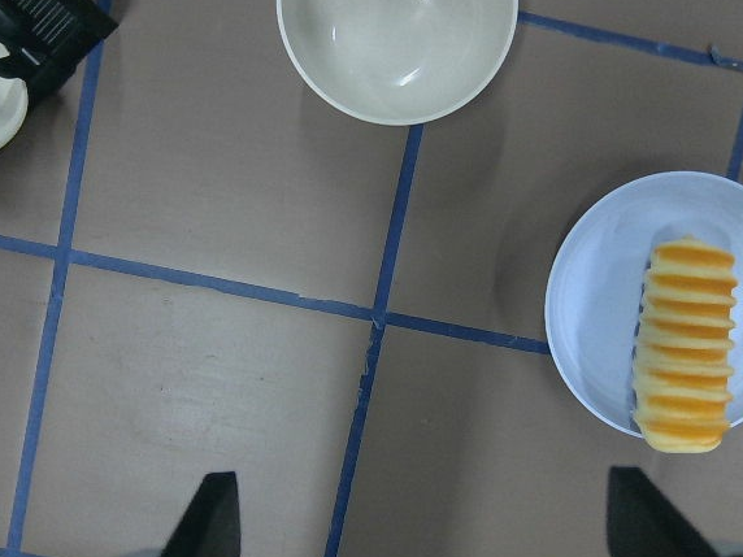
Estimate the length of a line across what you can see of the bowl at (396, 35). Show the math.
True size ≈ 14.5 cm
Edge pixels: (282, 38), (512, 38)
Size in pixels = 512 − 282 = 230 px
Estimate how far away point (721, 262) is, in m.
0.429
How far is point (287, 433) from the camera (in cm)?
46.3
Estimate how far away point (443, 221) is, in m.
0.454
